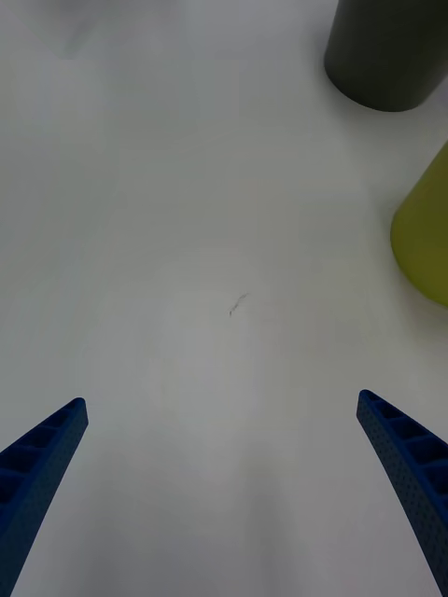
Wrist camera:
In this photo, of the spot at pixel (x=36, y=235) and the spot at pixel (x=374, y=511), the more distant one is the spot at pixel (x=36, y=235).
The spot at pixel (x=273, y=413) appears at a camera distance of 327 millimeters.
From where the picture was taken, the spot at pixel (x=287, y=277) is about 383 millimeters away.
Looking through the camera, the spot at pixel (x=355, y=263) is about 401 millimeters away.
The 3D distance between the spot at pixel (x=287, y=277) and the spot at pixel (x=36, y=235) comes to 259 millimeters.
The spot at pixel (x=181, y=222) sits 394 millimeters from the camera.
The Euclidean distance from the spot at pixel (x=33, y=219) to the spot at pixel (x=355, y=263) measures 343 millimeters.
